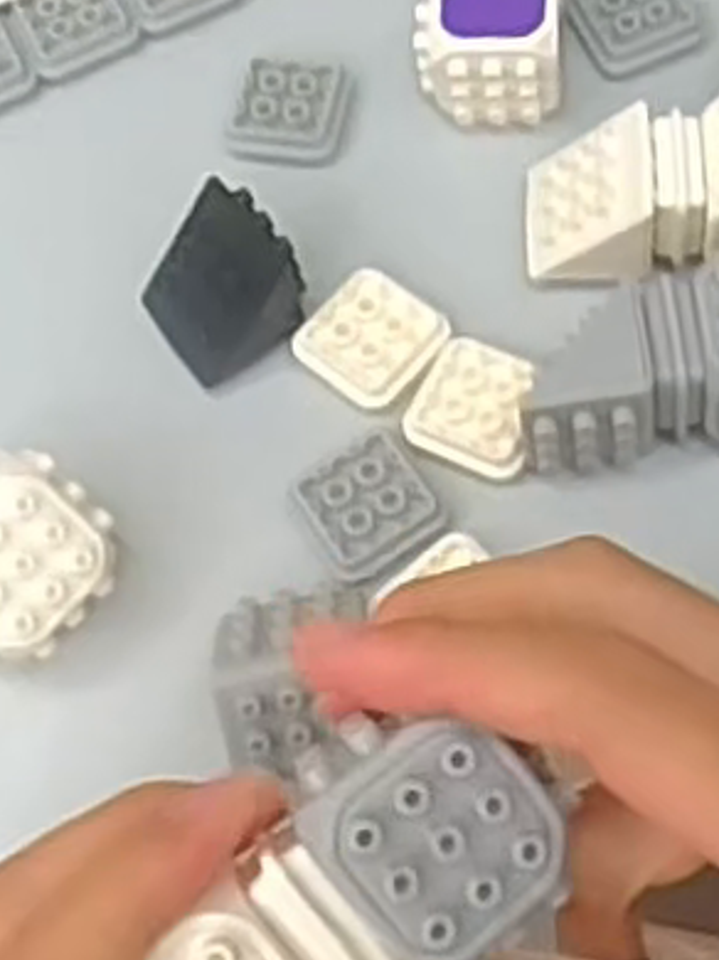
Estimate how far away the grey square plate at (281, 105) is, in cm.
39.1
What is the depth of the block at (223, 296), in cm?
35.7
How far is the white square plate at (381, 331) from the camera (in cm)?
36.0
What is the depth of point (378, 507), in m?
0.337
